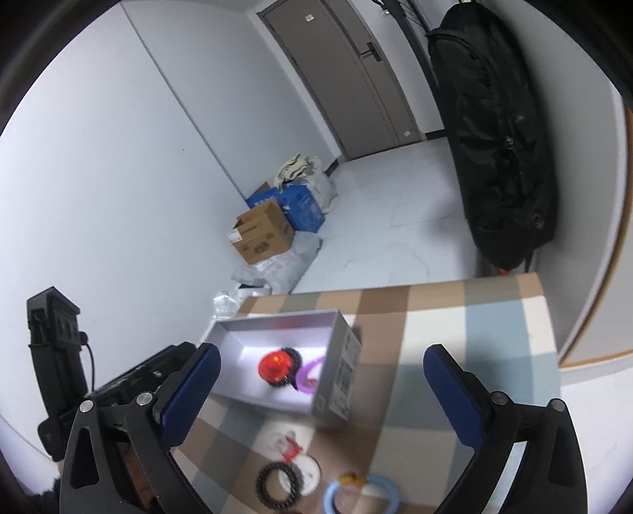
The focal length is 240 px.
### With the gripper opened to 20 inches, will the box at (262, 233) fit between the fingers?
Yes

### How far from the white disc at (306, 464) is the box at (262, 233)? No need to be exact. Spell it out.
Forty-one inches

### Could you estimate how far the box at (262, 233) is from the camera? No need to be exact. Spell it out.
Forty-four inches

